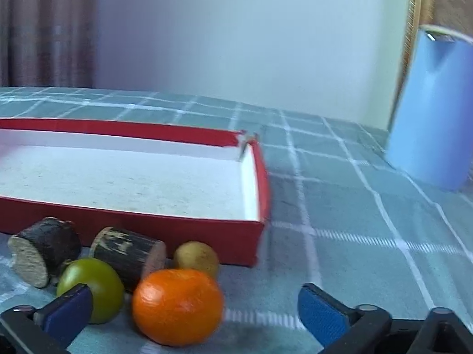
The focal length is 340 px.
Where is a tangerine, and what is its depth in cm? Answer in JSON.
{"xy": [177, 304], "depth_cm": 14.9}
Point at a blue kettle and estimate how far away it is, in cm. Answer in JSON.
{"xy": [441, 109], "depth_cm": 37.1}
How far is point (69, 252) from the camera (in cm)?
19.1
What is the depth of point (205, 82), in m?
1.211
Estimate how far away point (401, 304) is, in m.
0.195
